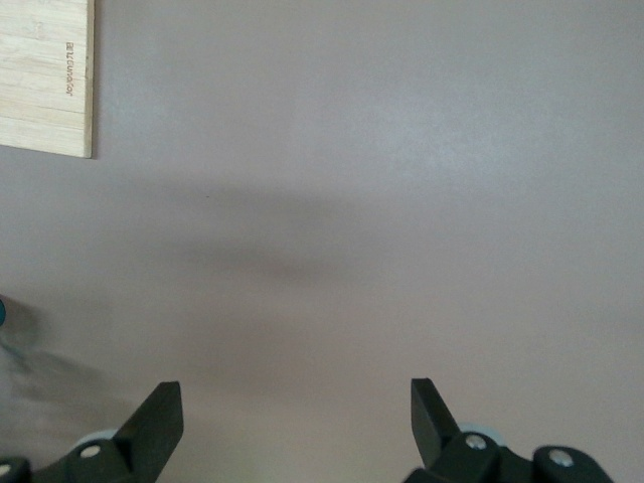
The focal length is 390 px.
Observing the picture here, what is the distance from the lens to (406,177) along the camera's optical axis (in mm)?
538

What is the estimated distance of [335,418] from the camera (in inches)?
24.46

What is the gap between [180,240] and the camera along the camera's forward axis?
59.1 centimetres

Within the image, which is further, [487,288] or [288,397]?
[288,397]

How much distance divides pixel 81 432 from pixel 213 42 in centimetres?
68.4

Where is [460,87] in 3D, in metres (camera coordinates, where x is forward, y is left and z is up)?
(0.509, -0.178, 0.205)

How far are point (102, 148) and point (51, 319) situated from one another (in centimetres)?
30.2

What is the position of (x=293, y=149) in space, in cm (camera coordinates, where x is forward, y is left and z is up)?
(54.7, 4.4, 13.2)

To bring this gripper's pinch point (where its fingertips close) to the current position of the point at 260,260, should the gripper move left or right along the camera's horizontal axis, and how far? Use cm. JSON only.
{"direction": "left", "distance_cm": 8.5}

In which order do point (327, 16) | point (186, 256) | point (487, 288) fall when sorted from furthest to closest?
1. point (186, 256)
2. point (487, 288)
3. point (327, 16)

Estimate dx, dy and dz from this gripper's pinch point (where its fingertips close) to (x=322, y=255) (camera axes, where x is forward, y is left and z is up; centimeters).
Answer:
(40.8, -0.8, 4.2)

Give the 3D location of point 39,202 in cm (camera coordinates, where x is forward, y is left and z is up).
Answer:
(60.2, 44.4, 6.3)

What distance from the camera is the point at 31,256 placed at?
0.621m

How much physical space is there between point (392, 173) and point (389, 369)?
0.971 ft

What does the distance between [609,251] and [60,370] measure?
87.5cm

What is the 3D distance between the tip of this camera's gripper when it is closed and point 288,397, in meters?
0.499

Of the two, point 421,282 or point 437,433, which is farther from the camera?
point 421,282

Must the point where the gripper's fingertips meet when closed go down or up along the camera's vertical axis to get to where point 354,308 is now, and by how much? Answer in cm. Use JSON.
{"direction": "down", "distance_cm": 3.8}

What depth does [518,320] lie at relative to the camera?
1.838ft

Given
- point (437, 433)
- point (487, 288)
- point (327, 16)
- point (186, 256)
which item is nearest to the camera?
point (437, 433)

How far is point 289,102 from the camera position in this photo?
21.08 inches

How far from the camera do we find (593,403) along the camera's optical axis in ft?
1.877

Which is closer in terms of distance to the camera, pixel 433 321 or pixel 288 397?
pixel 433 321

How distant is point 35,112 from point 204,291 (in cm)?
35.5

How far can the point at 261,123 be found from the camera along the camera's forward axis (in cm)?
54.5

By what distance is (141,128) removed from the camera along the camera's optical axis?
0.563 metres

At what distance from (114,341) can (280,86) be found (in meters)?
0.485
